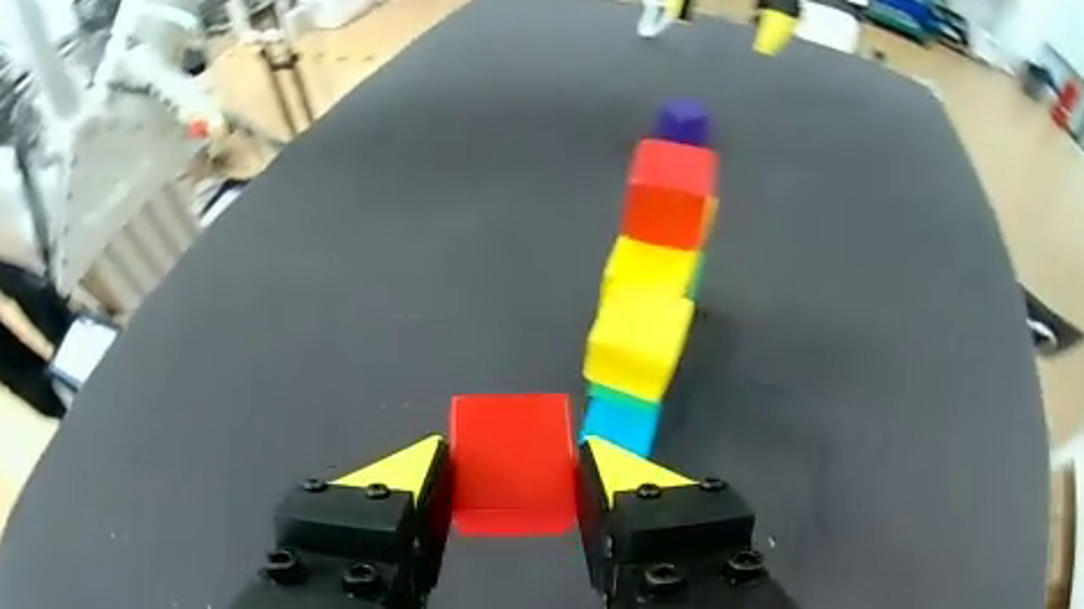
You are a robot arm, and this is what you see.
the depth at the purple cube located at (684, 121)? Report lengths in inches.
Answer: Approximately 14.0 in.
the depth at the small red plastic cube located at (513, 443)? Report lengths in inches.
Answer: Approximately 4.4 in.
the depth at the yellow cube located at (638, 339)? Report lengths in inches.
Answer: Approximately 6.4 in.
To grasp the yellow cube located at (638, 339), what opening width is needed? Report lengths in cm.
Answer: Approximately 3.1 cm.
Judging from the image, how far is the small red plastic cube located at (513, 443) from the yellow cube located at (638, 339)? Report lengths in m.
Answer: Approximately 0.068 m.
